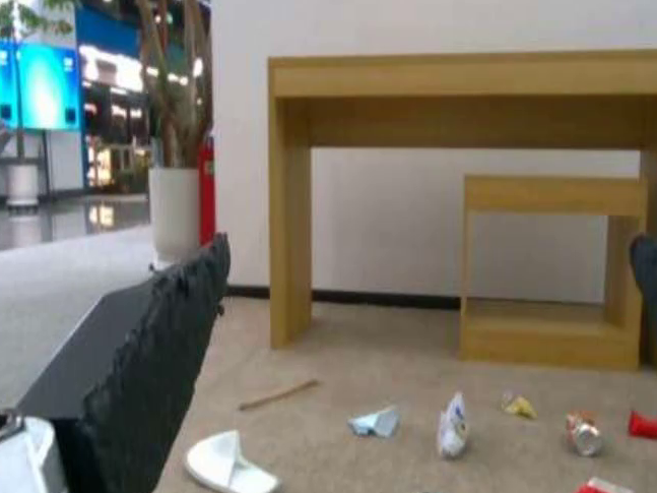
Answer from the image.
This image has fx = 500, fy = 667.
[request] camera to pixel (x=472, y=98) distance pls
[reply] Somewhere near 1646 mm.
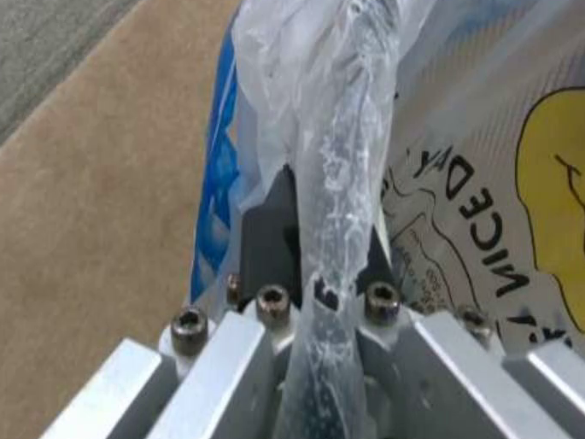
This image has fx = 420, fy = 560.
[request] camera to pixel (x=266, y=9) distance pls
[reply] Somewhere near 140 mm.
